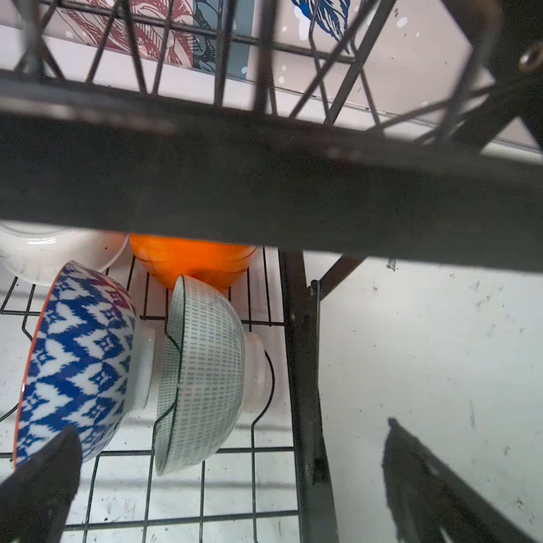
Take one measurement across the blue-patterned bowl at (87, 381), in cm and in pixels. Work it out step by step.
True span ~ 6.4 cm
Edge pixels: (28, 359), (149, 386)
Span in the image = sqrt((149 - 28)**2 + (386 - 359)**2) = 124 px
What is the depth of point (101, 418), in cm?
15.1
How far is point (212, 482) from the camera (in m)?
0.226
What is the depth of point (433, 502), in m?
0.072
